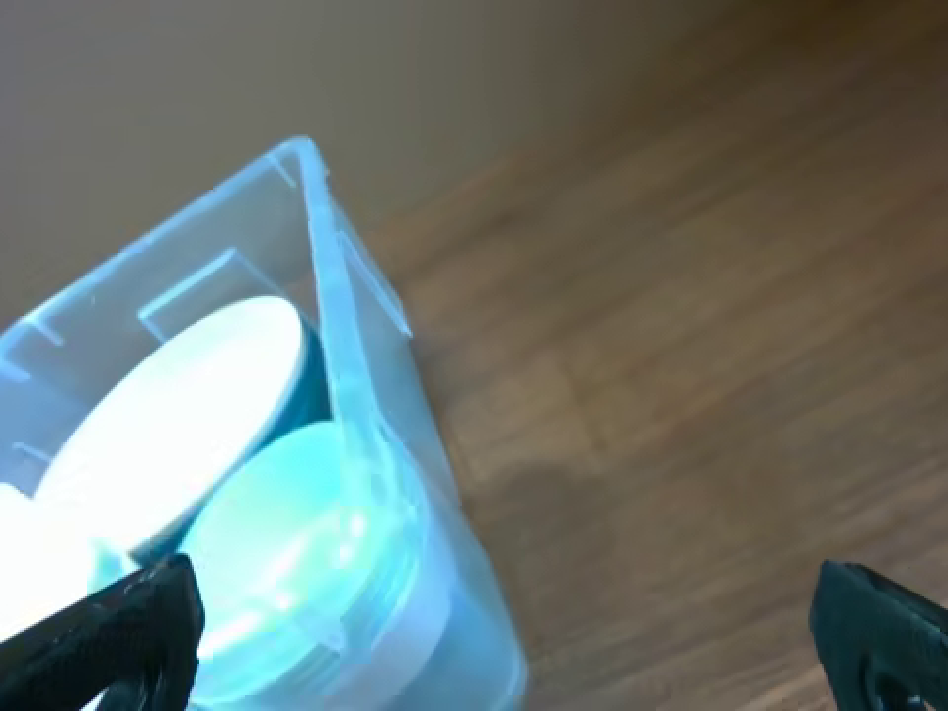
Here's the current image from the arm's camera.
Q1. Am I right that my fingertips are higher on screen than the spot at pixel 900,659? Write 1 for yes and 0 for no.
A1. 1

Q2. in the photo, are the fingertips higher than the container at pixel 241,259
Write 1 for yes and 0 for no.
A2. 0

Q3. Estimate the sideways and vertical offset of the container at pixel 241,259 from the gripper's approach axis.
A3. 19.9 centimetres left, 5.4 centimetres down

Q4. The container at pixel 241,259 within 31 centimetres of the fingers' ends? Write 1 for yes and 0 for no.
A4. 0

